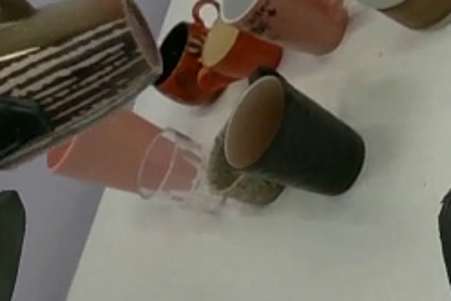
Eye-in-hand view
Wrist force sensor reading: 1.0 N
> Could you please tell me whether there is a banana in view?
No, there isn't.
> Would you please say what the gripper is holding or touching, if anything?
It isn't clear that the gripper is holding anything, though a striped cup is close to the camera at the upper left.
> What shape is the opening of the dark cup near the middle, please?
Its opening is round.
> Can you tell whether the dark cup @ (x=296, y=136) is broader than 0.1 metres? True or false?
False
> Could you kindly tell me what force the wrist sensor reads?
1.0 N
> Need to know how long the dark cup @ (x=296, y=136) is before moving on. Measure in metres.
Around 0.097 metres
> Identify whichever of the orange mug @ (x=211, y=60) and the salmon mug @ (x=288, y=0) lies farther from the camera.
The orange mug
